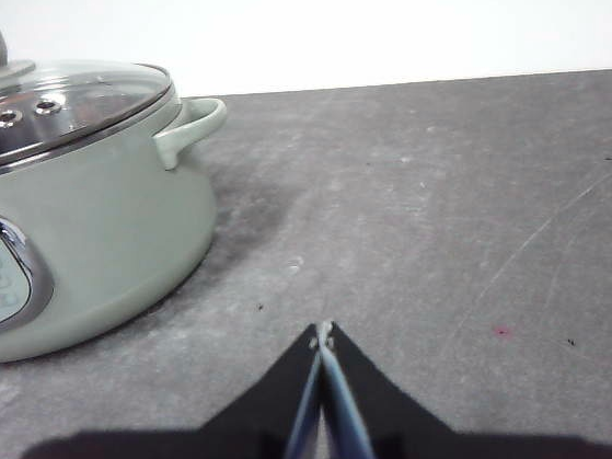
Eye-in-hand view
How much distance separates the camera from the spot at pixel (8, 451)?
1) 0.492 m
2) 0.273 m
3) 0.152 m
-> 2
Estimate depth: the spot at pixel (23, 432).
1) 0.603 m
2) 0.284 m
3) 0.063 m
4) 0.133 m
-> 2
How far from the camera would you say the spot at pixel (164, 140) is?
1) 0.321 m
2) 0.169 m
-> 1
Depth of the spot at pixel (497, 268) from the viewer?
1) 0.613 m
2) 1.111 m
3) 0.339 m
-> 3
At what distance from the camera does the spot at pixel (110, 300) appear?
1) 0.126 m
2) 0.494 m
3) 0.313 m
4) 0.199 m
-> 3
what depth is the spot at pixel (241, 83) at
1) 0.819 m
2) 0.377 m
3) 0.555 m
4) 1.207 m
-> 1
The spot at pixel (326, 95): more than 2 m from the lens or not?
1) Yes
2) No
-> 2
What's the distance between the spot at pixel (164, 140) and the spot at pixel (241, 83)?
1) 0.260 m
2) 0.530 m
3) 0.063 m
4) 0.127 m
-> 2
